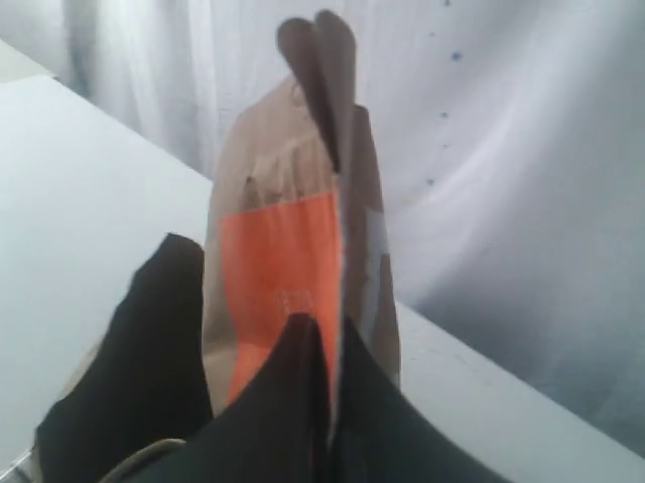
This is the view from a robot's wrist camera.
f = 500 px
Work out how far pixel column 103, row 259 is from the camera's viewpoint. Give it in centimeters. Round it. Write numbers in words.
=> Seventy-three centimetres
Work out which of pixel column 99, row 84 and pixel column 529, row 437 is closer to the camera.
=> Pixel column 529, row 437
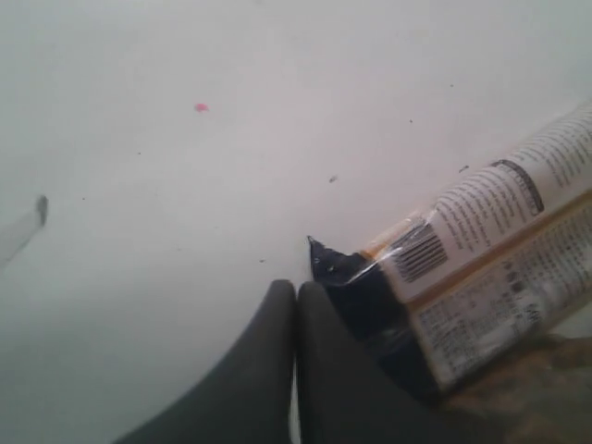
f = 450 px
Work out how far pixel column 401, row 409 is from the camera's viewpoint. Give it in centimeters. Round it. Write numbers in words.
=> Seven centimetres
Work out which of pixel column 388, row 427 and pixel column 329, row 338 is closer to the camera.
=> Pixel column 388, row 427
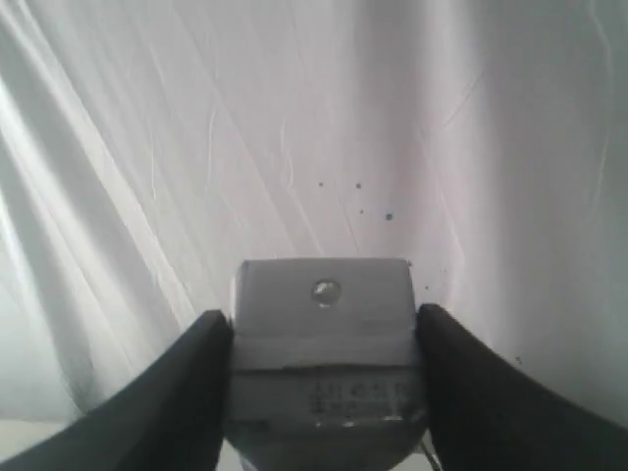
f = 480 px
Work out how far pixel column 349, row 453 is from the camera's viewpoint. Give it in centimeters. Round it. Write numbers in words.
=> Ten centimetres
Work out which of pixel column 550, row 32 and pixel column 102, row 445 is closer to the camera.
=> Pixel column 102, row 445
